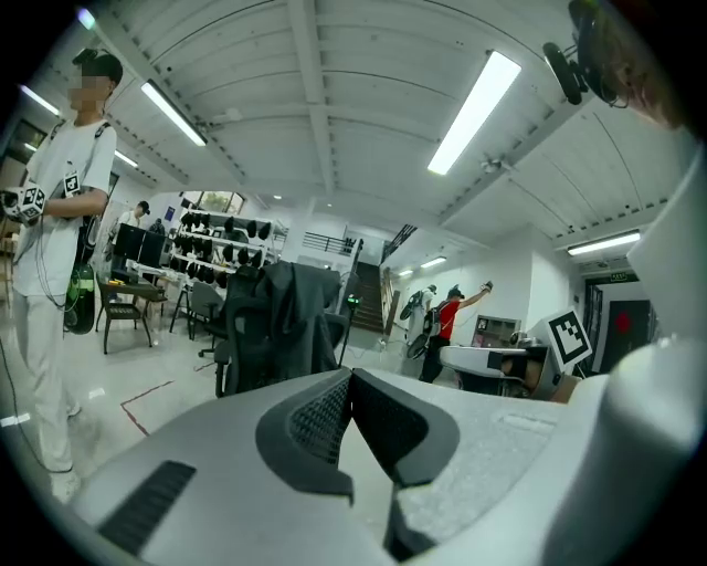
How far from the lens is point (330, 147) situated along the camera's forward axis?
6.017ft

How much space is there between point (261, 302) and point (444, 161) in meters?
1.814

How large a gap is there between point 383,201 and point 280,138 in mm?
1955

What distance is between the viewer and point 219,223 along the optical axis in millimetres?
2345

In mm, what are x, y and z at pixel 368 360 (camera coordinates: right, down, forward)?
(296, 1324, 2740)

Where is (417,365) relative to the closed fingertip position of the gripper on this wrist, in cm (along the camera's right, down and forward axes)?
(117.3, 140.0, 261.4)

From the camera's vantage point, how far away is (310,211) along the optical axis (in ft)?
9.424

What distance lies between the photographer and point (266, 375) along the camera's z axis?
2.197 feet

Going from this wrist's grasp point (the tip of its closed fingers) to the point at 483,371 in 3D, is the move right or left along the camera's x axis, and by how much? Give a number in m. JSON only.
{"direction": "right", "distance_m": 0.142}

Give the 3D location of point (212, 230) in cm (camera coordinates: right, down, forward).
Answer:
(-240.8, -94.4, 234.0)

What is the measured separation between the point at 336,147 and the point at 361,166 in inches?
17.90

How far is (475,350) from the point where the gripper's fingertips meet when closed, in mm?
156

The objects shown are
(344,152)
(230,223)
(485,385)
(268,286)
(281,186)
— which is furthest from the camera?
(281,186)

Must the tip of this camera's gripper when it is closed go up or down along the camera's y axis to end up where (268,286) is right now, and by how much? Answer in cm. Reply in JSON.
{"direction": "up", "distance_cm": 4.5}

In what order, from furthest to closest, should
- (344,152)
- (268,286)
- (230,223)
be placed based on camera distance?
(230,223)
(344,152)
(268,286)

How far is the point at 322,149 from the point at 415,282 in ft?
14.839

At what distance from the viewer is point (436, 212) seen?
2.707 m

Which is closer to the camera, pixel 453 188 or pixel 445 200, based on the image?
pixel 453 188

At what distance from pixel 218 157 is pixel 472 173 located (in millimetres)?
3802

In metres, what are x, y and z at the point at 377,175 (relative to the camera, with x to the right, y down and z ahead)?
(0.386, -1.631, 2.211)

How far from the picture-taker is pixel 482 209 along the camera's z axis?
210.0cm

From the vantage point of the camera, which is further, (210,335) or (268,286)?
(210,335)

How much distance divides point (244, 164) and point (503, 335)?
527.7 cm

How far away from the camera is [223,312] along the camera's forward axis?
68.87 inches

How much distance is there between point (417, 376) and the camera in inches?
105.36

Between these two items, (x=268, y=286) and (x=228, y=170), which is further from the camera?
(x=228, y=170)

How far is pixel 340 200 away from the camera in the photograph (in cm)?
280.1
